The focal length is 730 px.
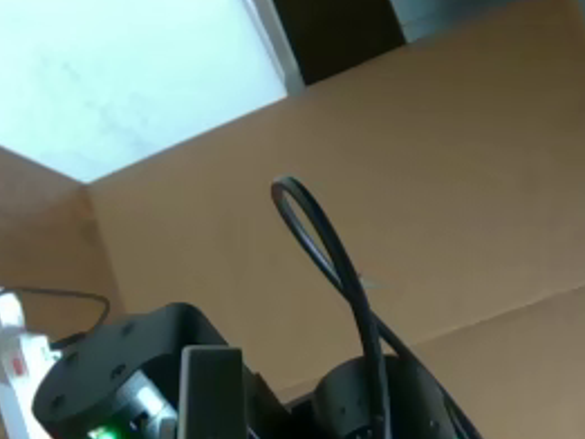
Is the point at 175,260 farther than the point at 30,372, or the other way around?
the point at 175,260

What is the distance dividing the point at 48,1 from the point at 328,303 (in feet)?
1.906

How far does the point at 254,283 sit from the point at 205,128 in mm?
251

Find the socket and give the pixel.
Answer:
(23, 408)

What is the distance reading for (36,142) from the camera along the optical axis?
0.949m

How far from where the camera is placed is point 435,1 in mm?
1119

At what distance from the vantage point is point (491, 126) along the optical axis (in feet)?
3.463

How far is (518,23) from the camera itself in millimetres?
1071

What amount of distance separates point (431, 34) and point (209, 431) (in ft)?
3.521

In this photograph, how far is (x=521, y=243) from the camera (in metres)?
1.027

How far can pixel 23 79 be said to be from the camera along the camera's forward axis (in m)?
0.777

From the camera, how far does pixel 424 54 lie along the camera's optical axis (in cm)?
108.7

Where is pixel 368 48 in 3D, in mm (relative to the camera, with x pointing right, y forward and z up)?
(112, 1140, 259)

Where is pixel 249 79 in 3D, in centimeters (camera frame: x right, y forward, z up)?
(-6.1, 100.9, 19.1)

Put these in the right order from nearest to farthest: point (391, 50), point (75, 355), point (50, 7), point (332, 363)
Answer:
1. point (75, 355)
2. point (50, 7)
3. point (332, 363)
4. point (391, 50)

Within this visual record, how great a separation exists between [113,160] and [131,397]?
3.019ft

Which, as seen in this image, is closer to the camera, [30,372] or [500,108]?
[30,372]

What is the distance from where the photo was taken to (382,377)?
11.07 inches
